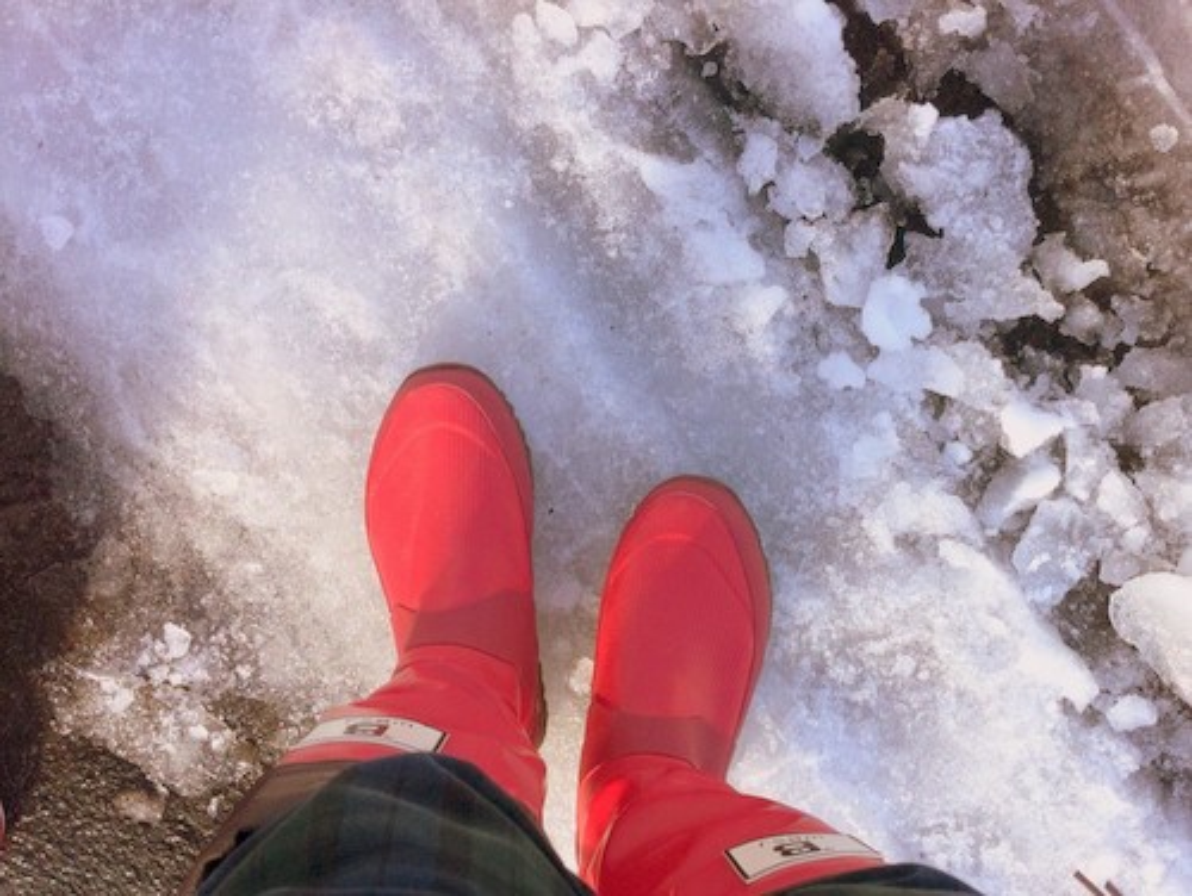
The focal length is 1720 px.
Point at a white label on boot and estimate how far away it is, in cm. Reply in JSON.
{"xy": [792, 851], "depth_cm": 86.3}
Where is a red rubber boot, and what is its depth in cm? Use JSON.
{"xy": [449, 589], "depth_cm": 103.9}
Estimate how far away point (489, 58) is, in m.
1.043
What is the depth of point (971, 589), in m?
1.044
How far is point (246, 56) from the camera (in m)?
1.044
